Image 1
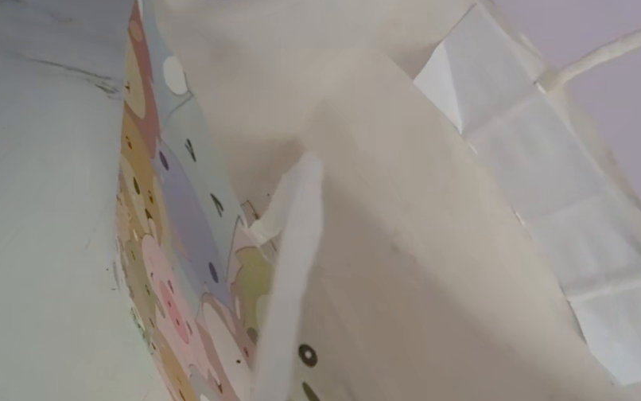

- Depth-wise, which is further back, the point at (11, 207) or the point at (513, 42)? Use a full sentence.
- Out of the point at (11, 207) and the point at (513, 42), the one further from the camera is the point at (11, 207).
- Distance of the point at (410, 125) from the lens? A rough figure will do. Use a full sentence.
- Seen from the camera, the point at (410, 125) lies at a depth of 0.23 meters.
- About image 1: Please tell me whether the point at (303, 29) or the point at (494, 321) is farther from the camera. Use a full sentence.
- Out of the point at (303, 29) and the point at (494, 321), the one further from the camera is the point at (494, 321).
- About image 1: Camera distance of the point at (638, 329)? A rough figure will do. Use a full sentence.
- The camera is separated from the point at (638, 329) by 0.21 meters.
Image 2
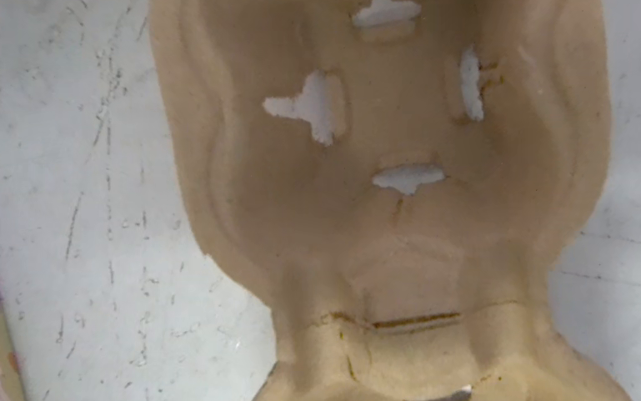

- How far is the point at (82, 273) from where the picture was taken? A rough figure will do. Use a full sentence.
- The point at (82, 273) lies at roughly 0.21 meters from the camera.
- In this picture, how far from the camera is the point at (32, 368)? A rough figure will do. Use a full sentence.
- The point at (32, 368) sits 0.22 meters from the camera.
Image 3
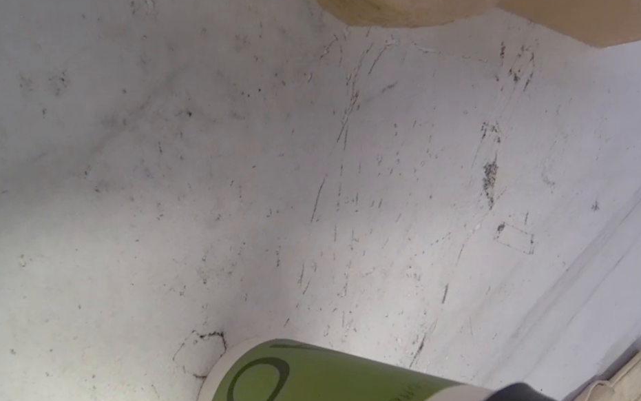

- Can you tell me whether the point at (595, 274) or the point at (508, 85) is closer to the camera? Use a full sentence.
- From the camera's viewpoint, the closer of the point at (595, 274) and the point at (508, 85) is the point at (508, 85).
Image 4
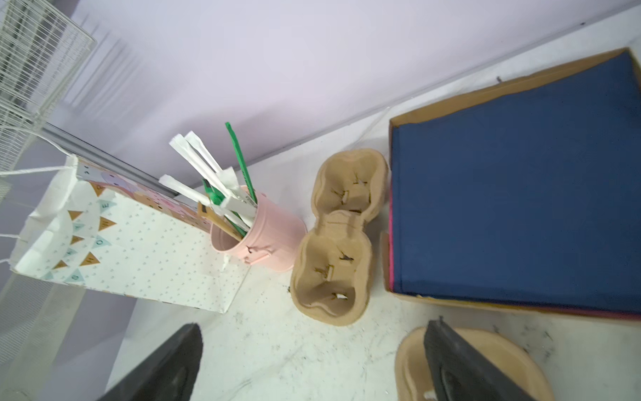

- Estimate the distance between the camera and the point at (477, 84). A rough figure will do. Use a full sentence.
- In this image, the depth of the point at (477, 84) is roughly 0.33 meters.
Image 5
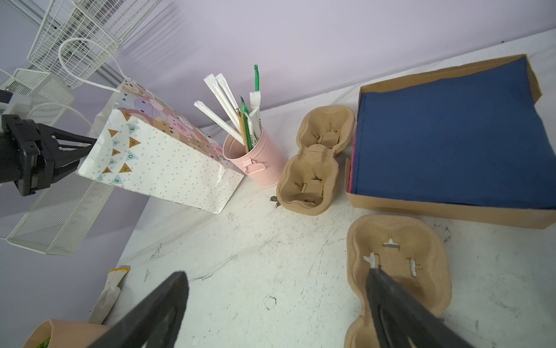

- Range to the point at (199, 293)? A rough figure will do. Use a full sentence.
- The image puts the point at (199, 293) at a depth of 0.40 meters.
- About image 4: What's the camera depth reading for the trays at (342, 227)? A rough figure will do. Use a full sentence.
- Seen from the camera, the trays at (342, 227) lie at a depth of 0.30 meters.
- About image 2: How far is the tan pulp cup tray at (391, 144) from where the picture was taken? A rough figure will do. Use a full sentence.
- The tan pulp cup tray at (391, 144) is at a depth of 0.18 meters.
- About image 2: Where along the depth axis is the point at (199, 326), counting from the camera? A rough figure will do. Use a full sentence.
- The range from the camera to the point at (199, 326) is 0.20 meters.
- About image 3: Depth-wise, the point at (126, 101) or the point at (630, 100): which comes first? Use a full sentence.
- For the point at (126, 101) versus the point at (630, 100), closer to the camera is the point at (126, 101).
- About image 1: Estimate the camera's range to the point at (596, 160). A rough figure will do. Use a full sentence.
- In camera coordinates, the point at (596, 160) has a depth of 0.20 meters.
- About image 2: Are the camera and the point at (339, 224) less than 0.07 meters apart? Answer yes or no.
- No.
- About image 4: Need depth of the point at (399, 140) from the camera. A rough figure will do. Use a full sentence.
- The point at (399, 140) appears at a camera distance of 0.32 meters.
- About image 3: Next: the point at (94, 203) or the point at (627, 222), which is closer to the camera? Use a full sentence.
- Between the point at (94, 203) and the point at (627, 222), the one closer to the camera is the point at (94, 203).
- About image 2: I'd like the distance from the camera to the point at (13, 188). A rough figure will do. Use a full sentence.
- The point at (13, 188) appears at a camera distance of 0.21 meters.
